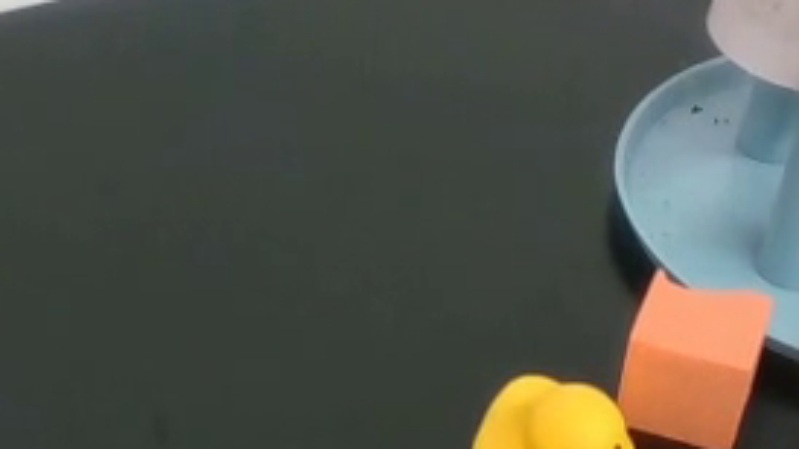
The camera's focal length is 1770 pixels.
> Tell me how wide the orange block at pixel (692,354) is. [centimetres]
Just about 3.6 centimetres.
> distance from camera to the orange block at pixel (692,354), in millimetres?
It's roughly 516 millimetres from the lens.
